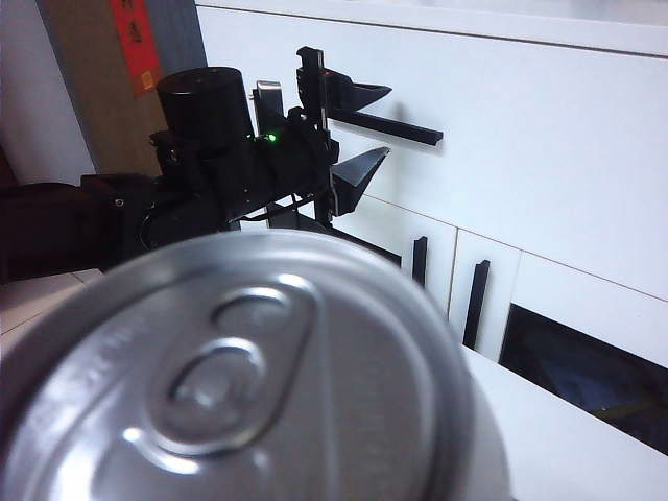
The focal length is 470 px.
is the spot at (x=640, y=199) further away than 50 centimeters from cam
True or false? False.
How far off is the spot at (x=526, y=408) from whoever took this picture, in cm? 46.3 centimeters.
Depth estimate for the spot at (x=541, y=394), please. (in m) 0.476 meters.
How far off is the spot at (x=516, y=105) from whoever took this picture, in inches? 16.3 inches.
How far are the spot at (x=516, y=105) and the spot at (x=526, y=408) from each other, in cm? 28.5 centimeters.
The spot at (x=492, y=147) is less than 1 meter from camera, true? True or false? True.
